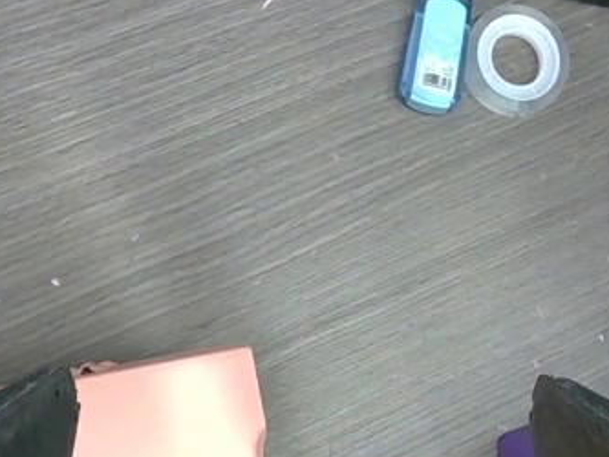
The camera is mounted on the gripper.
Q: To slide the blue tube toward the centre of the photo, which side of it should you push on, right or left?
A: Right.
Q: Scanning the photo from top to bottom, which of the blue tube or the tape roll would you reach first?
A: The blue tube.
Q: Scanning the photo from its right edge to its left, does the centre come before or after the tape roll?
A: After.
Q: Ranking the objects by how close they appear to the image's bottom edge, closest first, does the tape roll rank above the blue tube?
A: Yes.
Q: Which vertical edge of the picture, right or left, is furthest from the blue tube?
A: Left.
